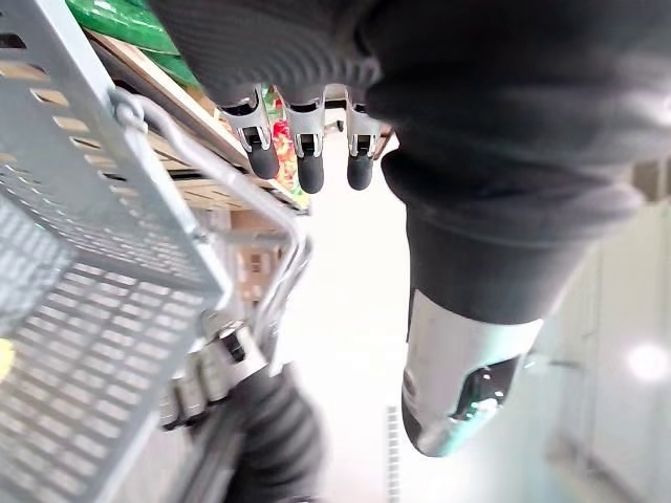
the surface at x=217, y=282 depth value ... 11.8 inches
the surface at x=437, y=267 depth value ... 3.1 inches
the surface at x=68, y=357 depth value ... 11.7 inches
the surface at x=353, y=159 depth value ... 6.5 inches
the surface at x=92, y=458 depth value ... 10.1 inches
